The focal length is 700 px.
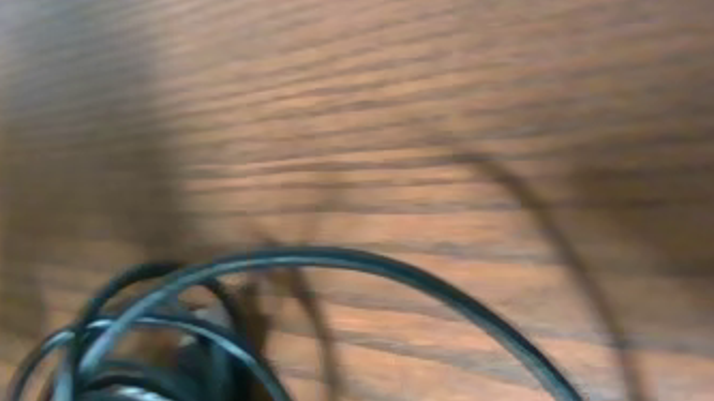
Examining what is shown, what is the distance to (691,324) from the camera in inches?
6.43

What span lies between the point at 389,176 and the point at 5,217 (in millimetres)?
208

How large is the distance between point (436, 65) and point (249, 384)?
0.12 m

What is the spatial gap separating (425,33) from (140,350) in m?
0.15

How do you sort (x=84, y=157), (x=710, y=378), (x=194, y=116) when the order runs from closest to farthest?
1. (x=710, y=378)
2. (x=194, y=116)
3. (x=84, y=157)

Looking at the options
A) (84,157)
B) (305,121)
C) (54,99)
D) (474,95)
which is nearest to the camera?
(474,95)

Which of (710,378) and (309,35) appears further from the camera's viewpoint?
(309,35)

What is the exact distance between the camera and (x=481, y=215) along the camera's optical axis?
0.644ft

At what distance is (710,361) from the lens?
6.28 inches

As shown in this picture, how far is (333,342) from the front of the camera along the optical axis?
0.21 m

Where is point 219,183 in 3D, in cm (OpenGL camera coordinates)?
(-5.0, 0.6, -25.1)

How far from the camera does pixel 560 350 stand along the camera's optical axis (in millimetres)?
177

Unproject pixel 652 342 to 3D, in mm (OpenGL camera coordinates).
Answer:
(70, -34, -167)

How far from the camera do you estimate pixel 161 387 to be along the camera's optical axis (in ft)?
0.69

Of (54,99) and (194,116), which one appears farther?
(54,99)

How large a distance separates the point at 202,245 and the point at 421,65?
0.10 m

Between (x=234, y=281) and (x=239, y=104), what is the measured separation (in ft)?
0.21

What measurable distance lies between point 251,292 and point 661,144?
0.430 feet

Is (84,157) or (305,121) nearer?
(305,121)

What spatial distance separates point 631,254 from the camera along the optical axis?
0.17m

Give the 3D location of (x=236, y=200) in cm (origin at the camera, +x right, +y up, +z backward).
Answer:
(-4.3, 0.0, -24.5)

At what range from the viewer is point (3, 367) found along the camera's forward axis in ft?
0.99

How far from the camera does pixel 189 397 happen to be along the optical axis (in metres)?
0.21
